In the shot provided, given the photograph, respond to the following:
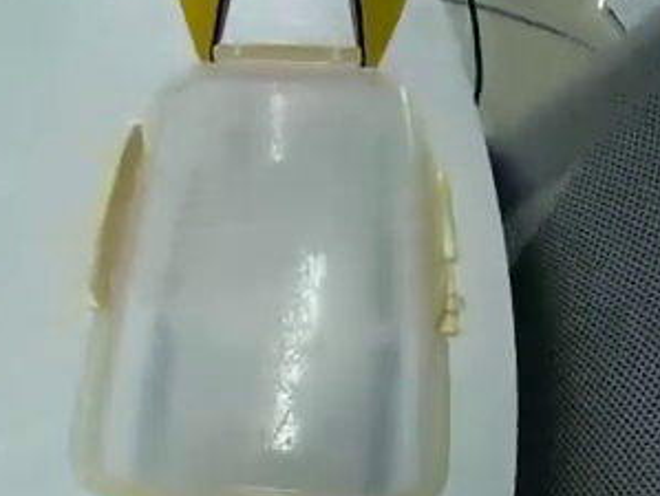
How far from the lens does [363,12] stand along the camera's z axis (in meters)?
0.170

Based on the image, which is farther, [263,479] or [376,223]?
[376,223]

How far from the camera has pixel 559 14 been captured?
2.075m

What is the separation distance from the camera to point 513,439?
0.208 m

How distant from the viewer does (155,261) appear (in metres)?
0.185

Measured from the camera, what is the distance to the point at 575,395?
0.737 feet

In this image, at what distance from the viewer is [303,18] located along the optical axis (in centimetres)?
33.0

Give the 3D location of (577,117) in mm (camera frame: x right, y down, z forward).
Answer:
(148, -81, 242)

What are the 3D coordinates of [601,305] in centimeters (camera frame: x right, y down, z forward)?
(15.1, 2.5, 22.5)

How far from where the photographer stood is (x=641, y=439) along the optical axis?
7.04 inches

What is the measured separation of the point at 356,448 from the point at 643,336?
159 millimetres

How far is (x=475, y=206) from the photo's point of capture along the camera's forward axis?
26.8 centimetres

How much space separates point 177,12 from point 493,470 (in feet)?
1.218

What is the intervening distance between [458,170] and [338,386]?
0.164m

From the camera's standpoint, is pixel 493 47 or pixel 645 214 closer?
pixel 645 214

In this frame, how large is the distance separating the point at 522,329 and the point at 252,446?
190 millimetres

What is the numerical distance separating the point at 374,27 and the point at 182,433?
174mm

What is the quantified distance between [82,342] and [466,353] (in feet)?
0.621

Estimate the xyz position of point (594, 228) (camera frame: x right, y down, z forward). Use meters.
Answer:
(0.151, -0.017, 0.235)

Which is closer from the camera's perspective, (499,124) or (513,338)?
(513,338)

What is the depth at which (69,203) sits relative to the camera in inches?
9.10

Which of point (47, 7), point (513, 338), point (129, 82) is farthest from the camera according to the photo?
point (47, 7)

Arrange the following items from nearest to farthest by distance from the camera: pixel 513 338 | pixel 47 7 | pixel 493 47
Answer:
pixel 513 338 → pixel 47 7 → pixel 493 47
